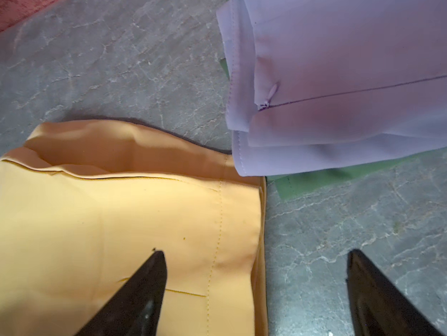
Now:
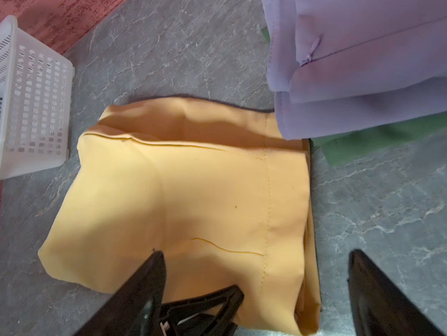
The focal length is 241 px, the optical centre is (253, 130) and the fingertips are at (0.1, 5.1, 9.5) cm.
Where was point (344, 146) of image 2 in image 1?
[295, 182]
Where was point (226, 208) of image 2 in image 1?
[173, 240]
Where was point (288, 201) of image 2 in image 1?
[238, 236]
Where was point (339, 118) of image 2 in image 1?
[292, 160]
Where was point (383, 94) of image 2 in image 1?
[331, 144]
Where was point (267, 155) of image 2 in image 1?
[222, 187]
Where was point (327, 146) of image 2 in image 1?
[280, 181]
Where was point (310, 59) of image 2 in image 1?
[268, 105]
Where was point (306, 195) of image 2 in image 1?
[256, 229]
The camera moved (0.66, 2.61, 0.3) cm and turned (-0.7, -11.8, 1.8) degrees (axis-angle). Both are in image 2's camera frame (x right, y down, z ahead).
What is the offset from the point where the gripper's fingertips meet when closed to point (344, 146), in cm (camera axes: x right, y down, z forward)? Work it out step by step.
In image 1: (295, 182)
Lens distortion: small, but non-square pixels can throw off triangulation
Estimated depth: about 19.8 cm
Right of the camera = (x - centre x) * depth / focal length = (344 - 253) * 19.8 / 241 = 7.5 cm
Down from the camera = (y - centre y) * depth / focal length = (146 - 130) * 19.8 / 241 = 1.3 cm
Offset = (right, down, depth) - fingertips = (7.5, 1.3, 19.8) - (0.1, 5.1, 9.5) = (7.4, -3.8, 10.3) cm
If I closed now, would that point be between the fingertips? no
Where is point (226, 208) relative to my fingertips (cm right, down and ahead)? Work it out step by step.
In image 1: (173, 240)
Lens distortion: small, but non-square pixels can throw off triangulation
Estimated depth: about 24.1 cm
Right of the camera: about -2.7 cm
Down from the camera: about 7.2 cm
Offset = (right, down, depth) - fingertips = (-2.7, 7.2, 24.1) - (0.1, 5.1, 9.5) = (-2.8, 2.1, 14.6) cm
If I closed now, would that point be between the fingertips? no
